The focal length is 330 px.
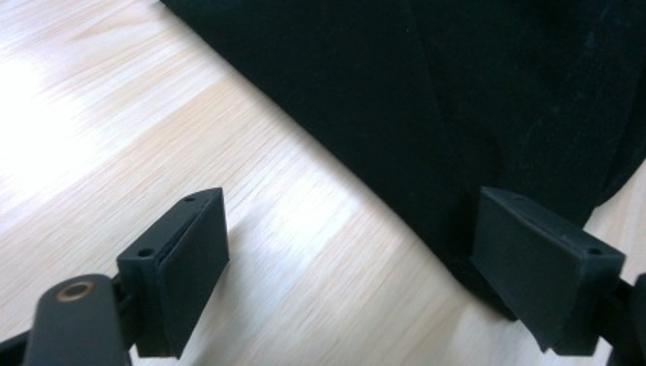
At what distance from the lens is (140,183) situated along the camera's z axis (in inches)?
4.67

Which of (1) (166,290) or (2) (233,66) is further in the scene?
(2) (233,66)

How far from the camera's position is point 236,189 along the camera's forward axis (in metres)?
0.12

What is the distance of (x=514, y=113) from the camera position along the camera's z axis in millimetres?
126

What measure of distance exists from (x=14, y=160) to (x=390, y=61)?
15.1 cm

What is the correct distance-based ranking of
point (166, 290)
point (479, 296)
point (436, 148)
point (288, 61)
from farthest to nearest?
point (288, 61) > point (436, 148) > point (479, 296) > point (166, 290)

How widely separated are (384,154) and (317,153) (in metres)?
0.02

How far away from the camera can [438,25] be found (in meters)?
0.16

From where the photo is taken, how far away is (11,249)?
10.5 centimetres

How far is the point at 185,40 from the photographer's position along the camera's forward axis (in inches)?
6.12

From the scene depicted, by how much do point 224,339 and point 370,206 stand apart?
0.191 ft

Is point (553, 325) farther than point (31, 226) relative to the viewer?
No

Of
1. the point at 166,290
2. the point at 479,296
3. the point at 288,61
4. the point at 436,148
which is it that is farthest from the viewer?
the point at 288,61

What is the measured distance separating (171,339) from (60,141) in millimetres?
105

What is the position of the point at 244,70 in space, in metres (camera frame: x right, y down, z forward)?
(-0.033, -0.048, 0.140)

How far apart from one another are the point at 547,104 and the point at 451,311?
9.1 cm

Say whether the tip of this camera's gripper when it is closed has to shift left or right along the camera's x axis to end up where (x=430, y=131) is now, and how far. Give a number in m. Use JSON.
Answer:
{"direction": "right", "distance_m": 0.029}

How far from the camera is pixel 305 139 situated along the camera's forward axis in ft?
0.39

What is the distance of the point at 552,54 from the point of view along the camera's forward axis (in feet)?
0.50

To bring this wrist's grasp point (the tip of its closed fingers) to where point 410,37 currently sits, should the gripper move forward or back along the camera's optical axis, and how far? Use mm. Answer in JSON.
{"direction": "forward", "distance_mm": 38}

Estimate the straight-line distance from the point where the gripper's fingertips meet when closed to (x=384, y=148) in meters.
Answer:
0.02

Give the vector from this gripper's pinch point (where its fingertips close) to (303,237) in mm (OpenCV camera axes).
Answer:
(-16, 11, -1)

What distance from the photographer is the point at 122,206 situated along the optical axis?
0.11 metres

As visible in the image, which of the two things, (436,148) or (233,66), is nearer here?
(436,148)

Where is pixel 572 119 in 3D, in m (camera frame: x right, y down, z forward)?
(0.095, -0.024, 0.126)

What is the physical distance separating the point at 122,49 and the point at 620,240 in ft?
0.71

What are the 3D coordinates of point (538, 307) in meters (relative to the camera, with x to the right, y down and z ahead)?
(0.045, 0.026, 0.069)
